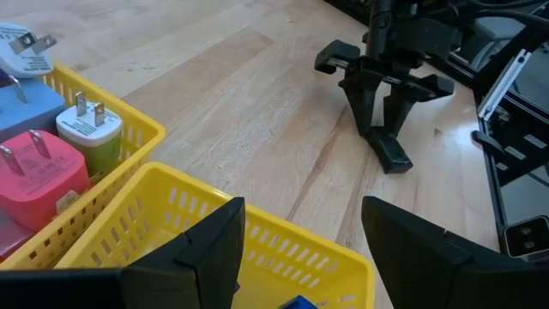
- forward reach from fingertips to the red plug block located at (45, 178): 2.1 cm
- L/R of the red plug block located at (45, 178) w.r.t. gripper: left
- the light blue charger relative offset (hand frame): left by 15.1 cm, then up by 2.5 cm, then forward by 5.7 cm
